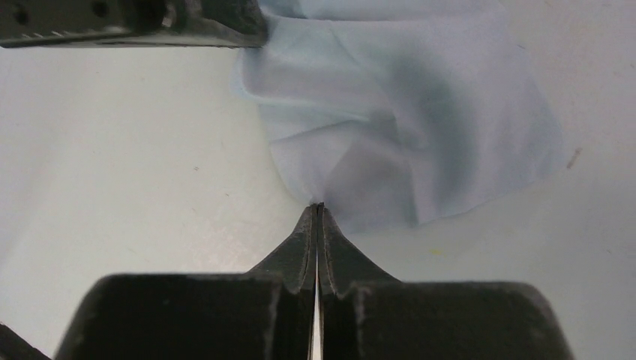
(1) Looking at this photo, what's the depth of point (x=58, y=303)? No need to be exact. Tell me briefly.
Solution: From the viewpoint of this photo, point (x=58, y=303) is 17 centimetres away.
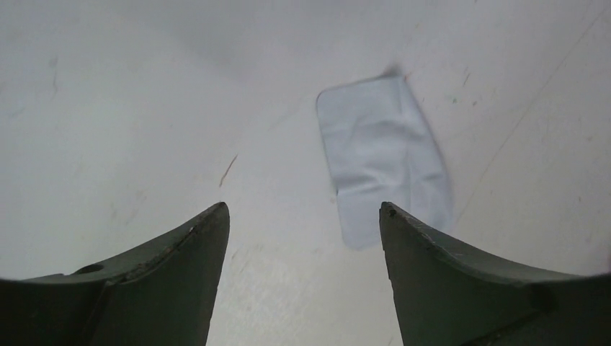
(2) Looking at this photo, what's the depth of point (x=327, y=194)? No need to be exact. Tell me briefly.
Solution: From the viewpoint of this photo, point (x=327, y=194) is 24 centimetres away.
